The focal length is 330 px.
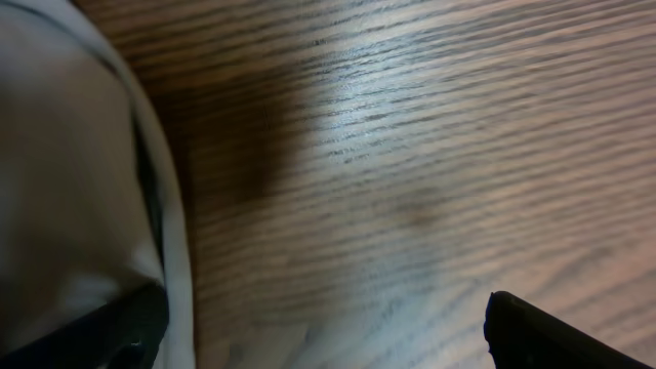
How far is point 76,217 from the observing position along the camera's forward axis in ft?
0.329

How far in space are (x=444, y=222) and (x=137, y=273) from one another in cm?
10.4

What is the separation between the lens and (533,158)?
0.114m

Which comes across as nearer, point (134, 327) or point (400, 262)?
point (134, 327)

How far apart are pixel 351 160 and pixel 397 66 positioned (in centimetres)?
3.2

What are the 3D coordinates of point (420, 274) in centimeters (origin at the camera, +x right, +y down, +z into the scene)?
(3.3, 3.3, 12.2)

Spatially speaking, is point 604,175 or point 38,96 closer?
point 38,96

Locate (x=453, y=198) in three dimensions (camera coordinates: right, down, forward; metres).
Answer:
(0.043, 0.004, 0.115)

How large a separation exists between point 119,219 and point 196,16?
0.065 meters

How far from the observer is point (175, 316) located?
11.2cm

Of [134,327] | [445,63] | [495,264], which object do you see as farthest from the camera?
[495,264]

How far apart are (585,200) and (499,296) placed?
62mm

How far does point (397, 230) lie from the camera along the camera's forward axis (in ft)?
0.381

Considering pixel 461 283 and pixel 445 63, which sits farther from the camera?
pixel 461 283

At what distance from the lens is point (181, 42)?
94 millimetres

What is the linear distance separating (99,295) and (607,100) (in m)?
0.180

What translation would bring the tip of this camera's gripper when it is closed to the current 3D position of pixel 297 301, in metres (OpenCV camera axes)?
(-0.010, 0.008, 0.025)

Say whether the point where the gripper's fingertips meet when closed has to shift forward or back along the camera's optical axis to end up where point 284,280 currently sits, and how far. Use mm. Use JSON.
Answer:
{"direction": "forward", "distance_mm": 22}

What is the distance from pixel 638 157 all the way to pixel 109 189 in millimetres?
178

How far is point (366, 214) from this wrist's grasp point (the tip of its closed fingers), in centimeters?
3.3

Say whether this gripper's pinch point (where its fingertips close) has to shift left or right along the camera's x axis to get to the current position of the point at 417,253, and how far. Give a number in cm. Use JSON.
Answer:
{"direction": "right", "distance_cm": 3.3}

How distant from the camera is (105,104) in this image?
3.71 inches

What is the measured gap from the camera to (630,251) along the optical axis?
12.9 centimetres

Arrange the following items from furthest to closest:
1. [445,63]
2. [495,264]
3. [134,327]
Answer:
[495,264] > [445,63] > [134,327]

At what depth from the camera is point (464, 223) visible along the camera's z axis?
0.118 meters

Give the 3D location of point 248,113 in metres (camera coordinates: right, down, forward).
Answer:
(-0.024, -0.022, 0.101)

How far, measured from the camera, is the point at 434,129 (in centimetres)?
10.8
